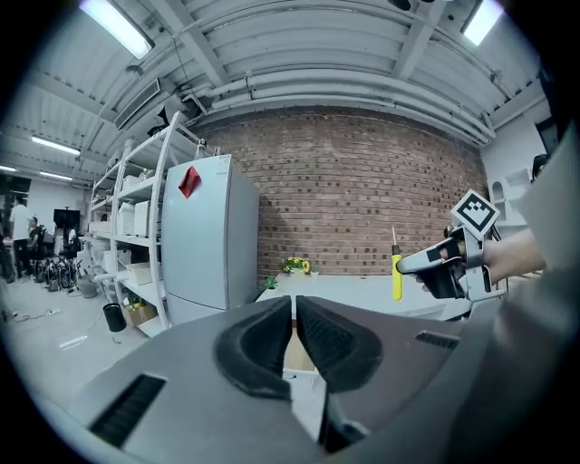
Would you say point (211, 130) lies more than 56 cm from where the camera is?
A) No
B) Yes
B
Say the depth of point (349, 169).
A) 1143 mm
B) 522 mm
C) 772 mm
A
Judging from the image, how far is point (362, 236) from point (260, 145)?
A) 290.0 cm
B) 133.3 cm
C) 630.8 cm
B
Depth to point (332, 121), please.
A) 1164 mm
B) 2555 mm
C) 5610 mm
A
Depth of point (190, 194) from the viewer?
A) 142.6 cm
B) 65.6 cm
B
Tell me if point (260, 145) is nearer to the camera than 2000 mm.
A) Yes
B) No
A
